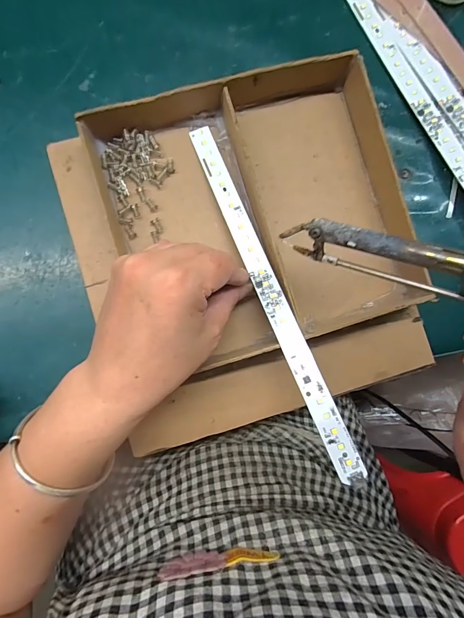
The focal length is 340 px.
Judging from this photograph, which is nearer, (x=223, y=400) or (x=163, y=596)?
(x=163, y=596)

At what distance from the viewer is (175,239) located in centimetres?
27.2

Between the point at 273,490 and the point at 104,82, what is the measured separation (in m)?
0.376

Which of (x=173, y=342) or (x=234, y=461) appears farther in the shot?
(x=234, y=461)

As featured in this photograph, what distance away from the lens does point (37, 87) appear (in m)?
0.280

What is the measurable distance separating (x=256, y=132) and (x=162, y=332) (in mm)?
203

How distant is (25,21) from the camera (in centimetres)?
28.7

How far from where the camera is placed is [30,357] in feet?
0.859

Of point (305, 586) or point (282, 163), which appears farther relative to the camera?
point (282, 163)

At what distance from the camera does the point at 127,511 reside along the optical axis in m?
0.295

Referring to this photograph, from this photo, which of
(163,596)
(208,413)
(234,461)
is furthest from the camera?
(234,461)

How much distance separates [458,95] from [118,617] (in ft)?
1.469

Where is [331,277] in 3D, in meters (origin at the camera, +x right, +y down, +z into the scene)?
(0.081, -0.026, 0.275)

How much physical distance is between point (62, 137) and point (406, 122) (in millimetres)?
299

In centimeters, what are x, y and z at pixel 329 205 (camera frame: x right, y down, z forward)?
(8.3, -8.8, 28.8)

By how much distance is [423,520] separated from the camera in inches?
23.30

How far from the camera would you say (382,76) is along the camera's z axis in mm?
306

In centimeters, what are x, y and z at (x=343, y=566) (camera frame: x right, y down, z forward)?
(6.8, 15.9, 20.8)

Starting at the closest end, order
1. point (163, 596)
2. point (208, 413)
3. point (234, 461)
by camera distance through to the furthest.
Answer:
point (163, 596) → point (208, 413) → point (234, 461)

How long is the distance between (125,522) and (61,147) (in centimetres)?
32.2

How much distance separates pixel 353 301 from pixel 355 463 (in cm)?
12.5

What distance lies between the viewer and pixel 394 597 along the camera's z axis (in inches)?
7.48

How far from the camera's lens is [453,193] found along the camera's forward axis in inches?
11.78
